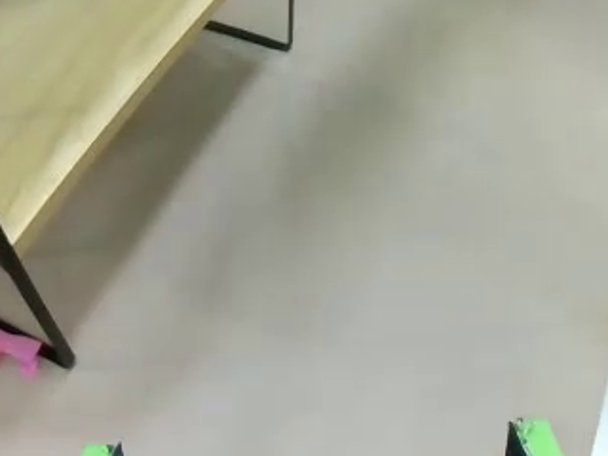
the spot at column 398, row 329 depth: 21.4 inches
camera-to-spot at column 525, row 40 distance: 29.9 inches
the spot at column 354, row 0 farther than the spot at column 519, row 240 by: 7.1 inches
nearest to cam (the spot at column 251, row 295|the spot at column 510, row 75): the spot at column 251, row 295
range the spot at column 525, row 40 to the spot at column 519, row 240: 11.3 inches
